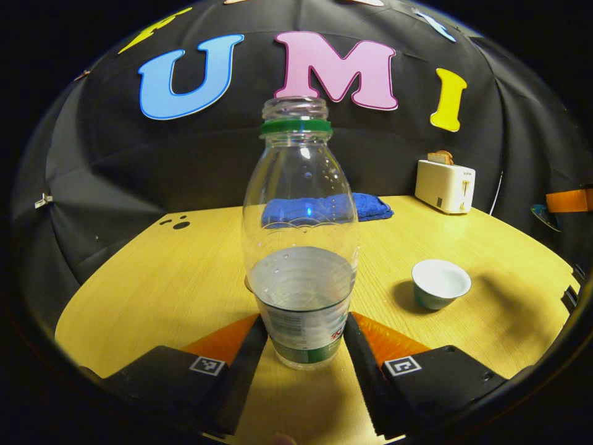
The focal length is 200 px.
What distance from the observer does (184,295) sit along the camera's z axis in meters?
0.243

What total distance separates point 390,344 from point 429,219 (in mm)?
480

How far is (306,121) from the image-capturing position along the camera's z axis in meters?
0.073

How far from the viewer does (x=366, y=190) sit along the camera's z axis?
0.622 m

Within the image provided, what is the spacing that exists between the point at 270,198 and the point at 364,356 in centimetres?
9.9

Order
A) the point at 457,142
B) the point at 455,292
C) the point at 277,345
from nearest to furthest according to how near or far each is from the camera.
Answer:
the point at 277,345 < the point at 455,292 < the point at 457,142

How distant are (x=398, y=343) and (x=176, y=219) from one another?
0.640 meters

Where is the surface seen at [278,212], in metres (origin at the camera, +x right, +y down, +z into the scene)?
(-0.007, -0.004, 0.079)

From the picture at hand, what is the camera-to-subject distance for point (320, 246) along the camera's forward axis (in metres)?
0.082

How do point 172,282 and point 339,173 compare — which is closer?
point 339,173

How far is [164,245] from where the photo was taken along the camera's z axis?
1.300ft

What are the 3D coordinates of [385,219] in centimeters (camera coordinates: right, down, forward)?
(21.9, -0.9, 46.2)

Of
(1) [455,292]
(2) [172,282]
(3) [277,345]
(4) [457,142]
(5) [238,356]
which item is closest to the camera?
(5) [238,356]

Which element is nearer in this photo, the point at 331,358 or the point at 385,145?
the point at 331,358

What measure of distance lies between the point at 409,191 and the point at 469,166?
36.3 centimetres

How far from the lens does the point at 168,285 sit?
0.859ft

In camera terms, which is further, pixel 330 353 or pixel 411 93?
pixel 411 93

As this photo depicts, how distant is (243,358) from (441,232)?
18.70 inches

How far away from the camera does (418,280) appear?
18.3 centimetres

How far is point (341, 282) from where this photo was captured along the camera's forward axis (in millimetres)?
91

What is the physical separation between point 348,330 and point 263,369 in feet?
0.338

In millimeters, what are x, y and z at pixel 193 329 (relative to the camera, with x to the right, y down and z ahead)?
(-128, 144, 184)

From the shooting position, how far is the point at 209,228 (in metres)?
0.466
